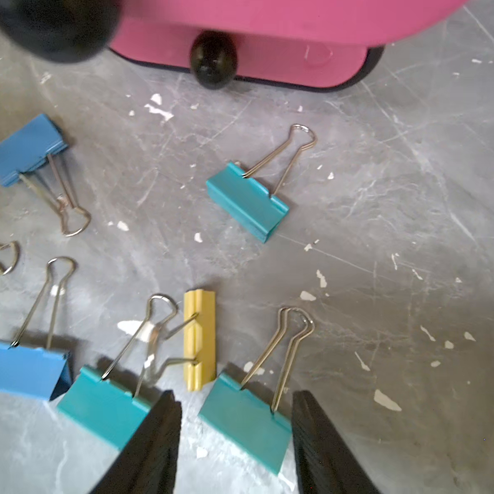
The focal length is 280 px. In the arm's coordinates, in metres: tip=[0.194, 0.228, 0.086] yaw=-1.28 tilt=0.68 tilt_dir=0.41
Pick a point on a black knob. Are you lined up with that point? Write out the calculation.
Black knob: pixel (49, 24)
Going straight down, the gripper lands at: (244, 361)
Offset right in the picture: about -0.034 m
Offset up in the picture: about 0.083 m
Picture right, in the arm's axes = (cos(yaw), sin(yaw)) = (cos(-1.28), sin(-1.28)) = (0.287, -0.958)
Picture up, in the arm's axes = (-sin(yaw), cos(yaw)) = (0.958, 0.287)
Move = offset right * picture right + offset up * picture up = -0.034 * (0.287, -0.958) + 0.083 * (0.958, 0.287) = (0.070, 0.056) m
New position = tip + move = (0.194, 0.228) + (0.070, 0.056) = (0.264, 0.284) m
Distance to move = sqrt(0.070^2 + 0.056^2) = 0.090 m
Lined up (within 0.02 m)? 0.090 >= 0.02, so no
